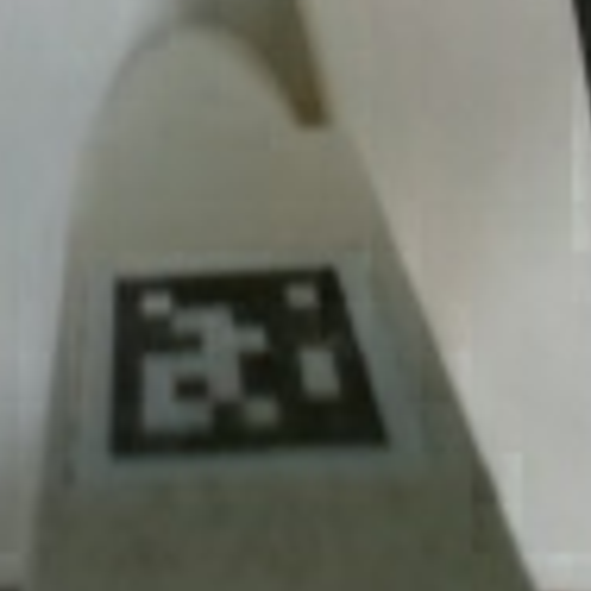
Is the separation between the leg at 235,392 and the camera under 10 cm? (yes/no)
Yes
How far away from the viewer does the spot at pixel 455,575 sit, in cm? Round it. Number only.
6
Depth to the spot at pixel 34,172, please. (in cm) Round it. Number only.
14
